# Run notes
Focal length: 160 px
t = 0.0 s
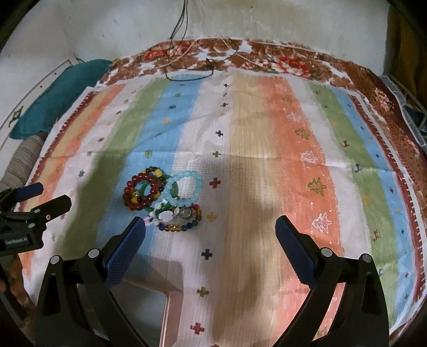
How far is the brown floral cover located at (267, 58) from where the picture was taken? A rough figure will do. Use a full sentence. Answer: The brown floral cover located at (267, 58) lies at roughly 556 mm from the camera.
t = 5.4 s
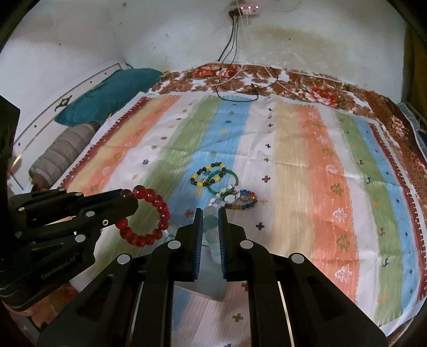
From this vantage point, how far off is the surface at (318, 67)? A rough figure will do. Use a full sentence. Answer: The surface at (318, 67) appears at a camera distance of 655 mm.
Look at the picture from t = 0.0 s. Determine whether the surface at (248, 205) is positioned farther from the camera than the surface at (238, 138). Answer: No.
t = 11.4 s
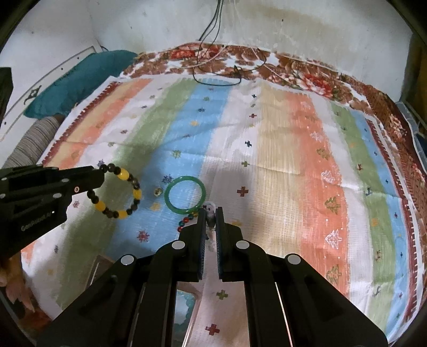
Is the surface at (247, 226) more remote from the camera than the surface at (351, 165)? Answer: No.
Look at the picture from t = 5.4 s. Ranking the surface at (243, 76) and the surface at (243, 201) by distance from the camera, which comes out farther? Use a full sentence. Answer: Of the surface at (243, 76) and the surface at (243, 201), the camera is farther from the surface at (243, 76).
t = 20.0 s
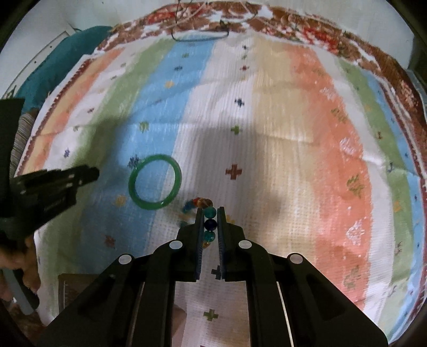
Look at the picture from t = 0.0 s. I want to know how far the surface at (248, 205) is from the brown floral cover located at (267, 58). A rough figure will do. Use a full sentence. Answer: The Euclidean distance from the surface at (248, 205) to the brown floral cover located at (267, 58) measures 661 mm.
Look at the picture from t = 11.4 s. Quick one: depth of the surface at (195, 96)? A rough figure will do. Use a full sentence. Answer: The camera sees the surface at (195, 96) at a depth of 474 mm.
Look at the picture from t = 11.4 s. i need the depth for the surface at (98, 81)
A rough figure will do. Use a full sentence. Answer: From where the picture was taken, the surface at (98, 81) is about 570 mm away.
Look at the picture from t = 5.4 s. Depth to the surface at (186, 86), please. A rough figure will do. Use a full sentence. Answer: The camera depth at the surface at (186, 86) is 798 mm.
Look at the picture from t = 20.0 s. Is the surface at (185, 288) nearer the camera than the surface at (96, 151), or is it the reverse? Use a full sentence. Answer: Looking at the surface at (185, 288) and the surface at (96, 151), what sits nearer the lens is the surface at (185, 288).
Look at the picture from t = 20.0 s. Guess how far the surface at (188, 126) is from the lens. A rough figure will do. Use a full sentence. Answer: The range from the camera to the surface at (188, 126) is 225 mm.
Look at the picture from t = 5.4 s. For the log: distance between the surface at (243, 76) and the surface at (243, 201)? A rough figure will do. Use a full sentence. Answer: The surface at (243, 76) and the surface at (243, 201) sit about 768 mm from each other.
